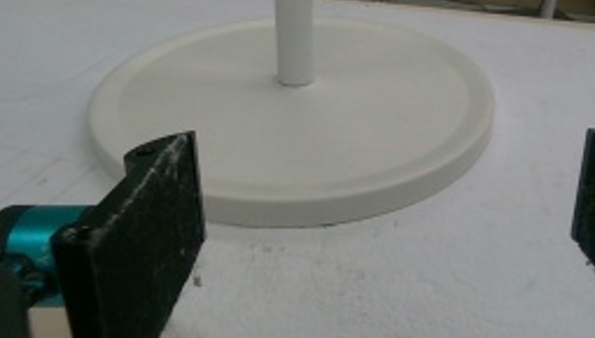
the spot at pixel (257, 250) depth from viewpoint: 18 cm
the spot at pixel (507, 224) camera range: 18 cm
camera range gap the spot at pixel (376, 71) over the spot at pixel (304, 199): 9 cm
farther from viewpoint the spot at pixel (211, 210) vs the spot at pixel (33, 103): the spot at pixel (33, 103)
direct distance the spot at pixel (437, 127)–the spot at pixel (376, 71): 6 cm
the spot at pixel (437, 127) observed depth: 22 cm
